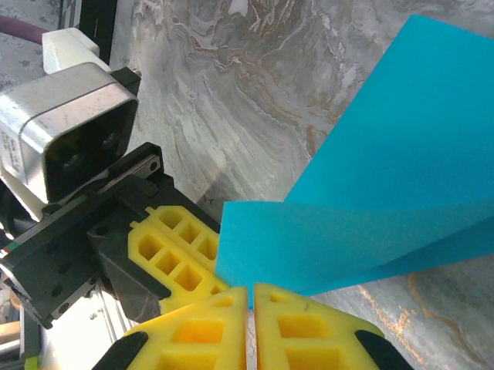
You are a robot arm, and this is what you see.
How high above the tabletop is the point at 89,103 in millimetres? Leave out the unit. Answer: 88
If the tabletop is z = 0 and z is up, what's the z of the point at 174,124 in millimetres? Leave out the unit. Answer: 0
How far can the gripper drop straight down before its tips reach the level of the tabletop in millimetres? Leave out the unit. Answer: 48
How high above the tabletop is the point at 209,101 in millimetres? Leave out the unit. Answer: 0
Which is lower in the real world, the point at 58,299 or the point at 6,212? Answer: point at 58,299
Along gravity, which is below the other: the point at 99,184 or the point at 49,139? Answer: point at 99,184
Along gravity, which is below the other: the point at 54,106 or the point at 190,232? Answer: point at 190,232
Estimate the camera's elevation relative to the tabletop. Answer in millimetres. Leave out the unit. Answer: 112
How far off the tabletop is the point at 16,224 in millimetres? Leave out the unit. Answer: 100
